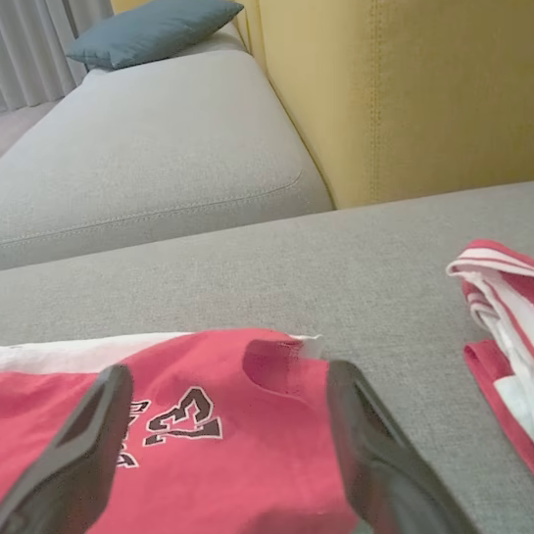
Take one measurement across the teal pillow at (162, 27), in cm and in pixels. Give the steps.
Actual size ≈ 53.1 cm
Edges: (79, 61), (229, 1)
Size in the image = √((229 - 79)² + (61 - 1)²) = 162 px
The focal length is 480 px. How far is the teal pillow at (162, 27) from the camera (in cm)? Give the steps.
Depth = focal length · actual size / size in the image = 480 · 53.1 / 162 = 157.3 cm
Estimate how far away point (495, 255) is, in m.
0.218
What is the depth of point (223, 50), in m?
1.458
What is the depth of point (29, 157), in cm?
77.3
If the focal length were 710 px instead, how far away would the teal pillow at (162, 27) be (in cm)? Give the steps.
Depth = focal length · actual size / size in the image = 710 · 53.1 / 162 = 232.7 cm
